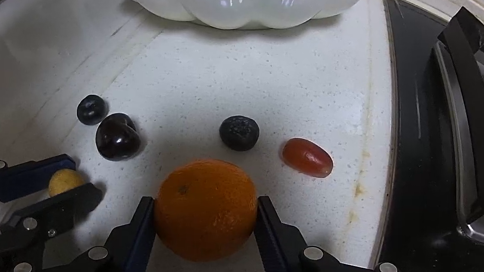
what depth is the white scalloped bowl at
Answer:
The range from the camera to the white scalloped bowl is 16.0 cm.
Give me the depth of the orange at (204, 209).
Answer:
In camera coordinates, the orange at (204, 209) has a depth of 9.7 cm.
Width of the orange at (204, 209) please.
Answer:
The orange at (204, 209) is roughly 4.2 cm across.
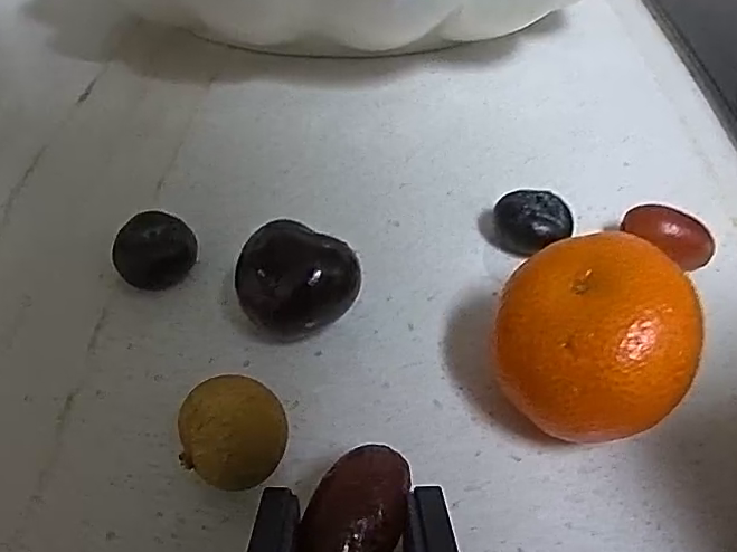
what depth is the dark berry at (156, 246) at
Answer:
The range from the camera to the dark berry at (156, 246) is 17.0 cm.
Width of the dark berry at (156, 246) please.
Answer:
The dark berry at (156, 246) is roughly 2.1 cm across.
